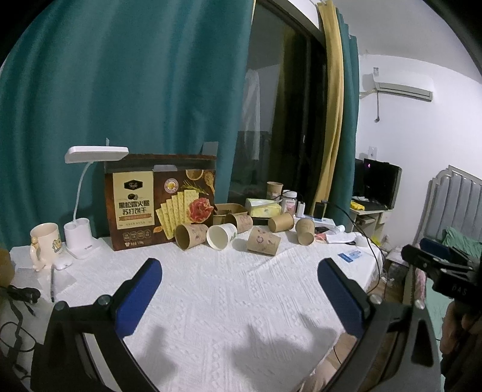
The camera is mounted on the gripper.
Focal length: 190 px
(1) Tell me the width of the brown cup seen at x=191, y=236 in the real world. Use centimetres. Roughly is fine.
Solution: 6 cm
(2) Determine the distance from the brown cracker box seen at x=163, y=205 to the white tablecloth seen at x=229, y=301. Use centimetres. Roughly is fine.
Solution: 31 cm
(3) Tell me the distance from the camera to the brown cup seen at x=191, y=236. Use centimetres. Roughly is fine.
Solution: 49 cm
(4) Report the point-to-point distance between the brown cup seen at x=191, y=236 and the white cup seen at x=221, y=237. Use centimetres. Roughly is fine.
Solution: 9 cm
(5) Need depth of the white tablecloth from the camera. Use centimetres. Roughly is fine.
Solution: 34 cm
